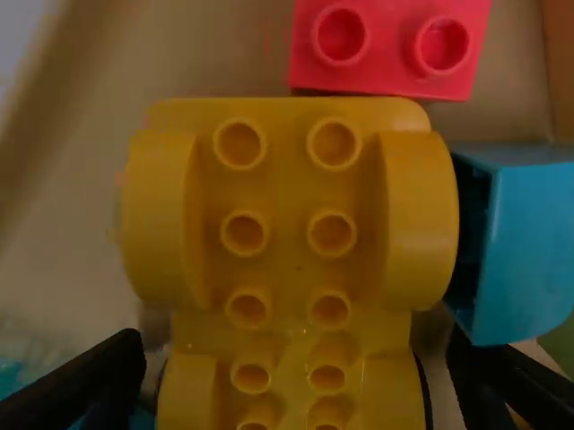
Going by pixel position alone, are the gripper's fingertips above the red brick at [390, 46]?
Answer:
No.
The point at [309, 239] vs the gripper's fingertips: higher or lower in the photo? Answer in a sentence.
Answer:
In the photo, the point at [309, 239] appears higher than the gripper's fingertips.
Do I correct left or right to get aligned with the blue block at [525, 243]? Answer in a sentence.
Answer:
To center on the blue block at [525, 243], the arm must translate right.
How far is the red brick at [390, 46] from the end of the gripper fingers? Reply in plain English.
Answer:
Straight-line range from the fingertips to the red brick at [390, 46]: 0.075 m.
